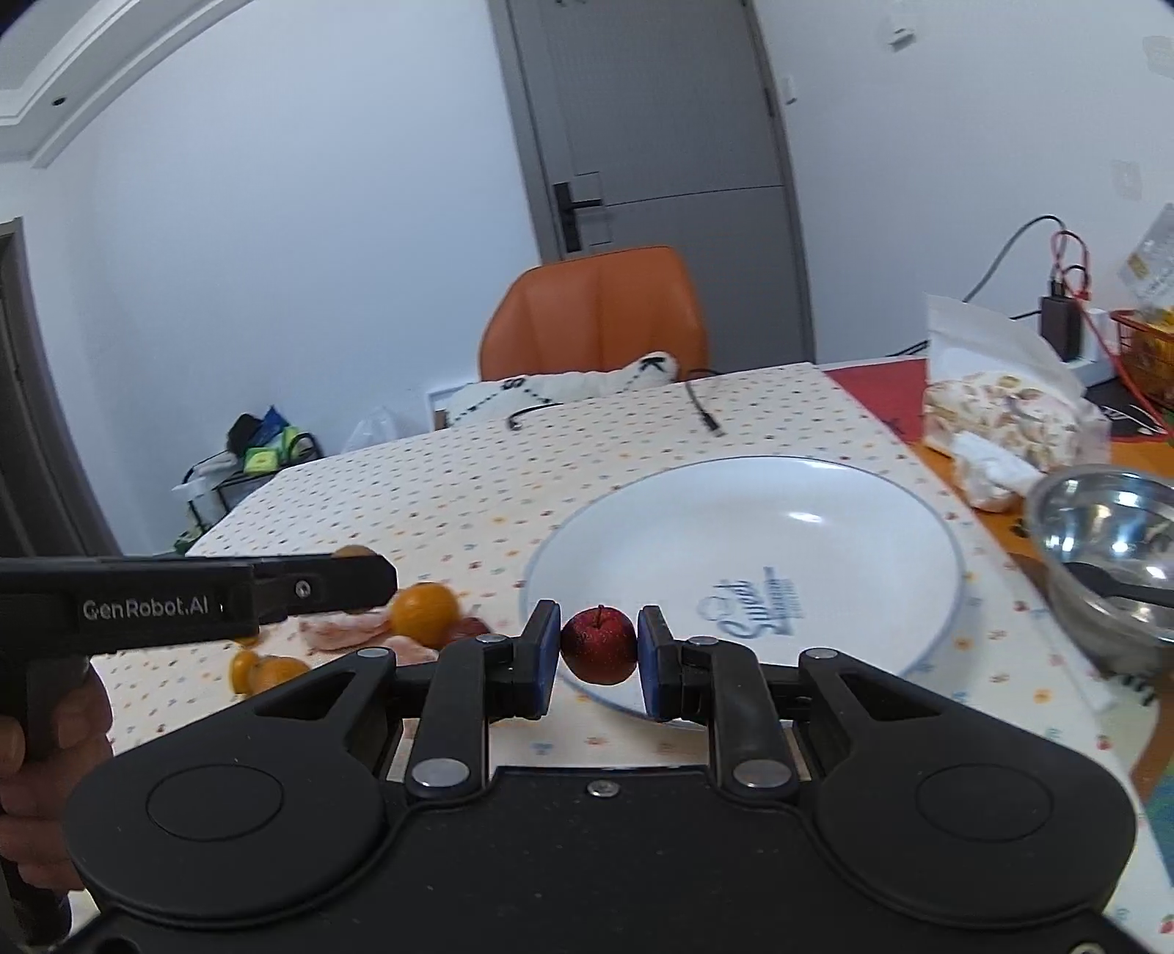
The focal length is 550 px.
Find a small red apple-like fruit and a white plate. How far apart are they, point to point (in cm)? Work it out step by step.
Small red apple-like fruit: at (596, 643), depth ≈ 12.2 cm
White plate: at (784, 558), depth ≈ 28.9 cm
Difference across the image ≈ 10.1 cm
Depth difference = 28.9 − 12.2 = 16.7 cm
Straight-line distance = √(difference across the image² + depth difference²) = √(10.1² + 16.7²) = 19.5 cm
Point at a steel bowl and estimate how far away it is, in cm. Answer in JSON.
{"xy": [1062, 518], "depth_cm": 20.9}
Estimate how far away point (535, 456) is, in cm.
52.1
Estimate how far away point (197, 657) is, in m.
0.30
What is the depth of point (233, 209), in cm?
153.6
